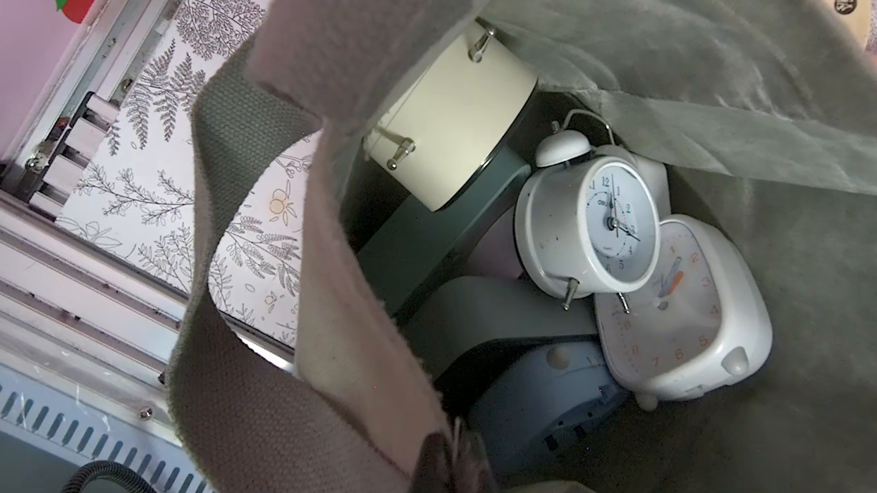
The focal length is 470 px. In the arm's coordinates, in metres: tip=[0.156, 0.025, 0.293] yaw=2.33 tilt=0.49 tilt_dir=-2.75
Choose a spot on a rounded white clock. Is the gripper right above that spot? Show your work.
Rounded white clock: at (682, 321)
Where the gripper would land: (389, 244)
Offset right in the image: about 0.147 m
Offset up in the image: about -0.021 m
Image right, in the arm's axes = (cos(yaw), sin(yaw)) = (cos(2.33), sin(2.33)) = (-0.688, 0.725)
Image up, in the arm's axes = (-sin(yaw), cos(yaw)) = (-0.725, -0.688)
Move = offset right * image right + offset up * image up = 0.147 * (-0.688, 0.725) + (-0.021) * (-0.725, -0.688) = (-0.086, 0.121) m
Target = tip + move = (0.156, 0.025) + (-0.086, 0.121) = (0.070, 0.146) m
Distance to move = sqrt((-0.086)^2 + 0.121^2) = 0.148 m
Lined up (within 0.02 m)? 0.148 >= 0.02, so no
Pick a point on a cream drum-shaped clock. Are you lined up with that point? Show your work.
Cream drum-shaped clock: at (455, 125)
Where the gripper would land: (389, 244)
Offset right in the image: about 0.021 m
Offset up in the image: about 0.073 m
Image right, in the arm's axes = (cos(yaw), sin(yaw)) = (cos(2.33), sin(2.33)) = (-0.688, 0.725)
Image up, in the arm's axes = (-sin(yaw), cos(yaw)) = (-0.725, -0.688)
Move = offset right * image right + offset up * image up = 0.021 * (-0.688, 0.725) + 0.073 * (-0.725, -0.688) = (-0.067, -0.035) m
Target = tip + move = (0.156, 0.025) + (-0.067, -0.035) = (0.089, -0.010) m
Distance to move = sqrt((-0.067)^2 + (-0.035)^2) = 0.076 m
Lined up (within 0.02 m)? 0.076 >= 0.02, so no
